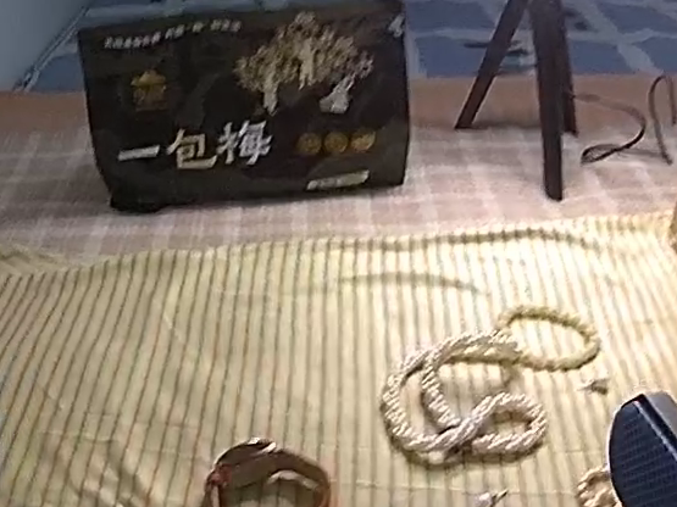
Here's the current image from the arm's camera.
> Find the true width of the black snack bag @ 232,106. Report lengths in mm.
141 mm
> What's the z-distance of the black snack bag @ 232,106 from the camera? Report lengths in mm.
545 mm
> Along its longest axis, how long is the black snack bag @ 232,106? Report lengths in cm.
23.5 cm
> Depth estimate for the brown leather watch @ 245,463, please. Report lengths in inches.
13.5 in
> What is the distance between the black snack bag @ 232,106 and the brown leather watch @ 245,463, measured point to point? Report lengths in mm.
278 mm
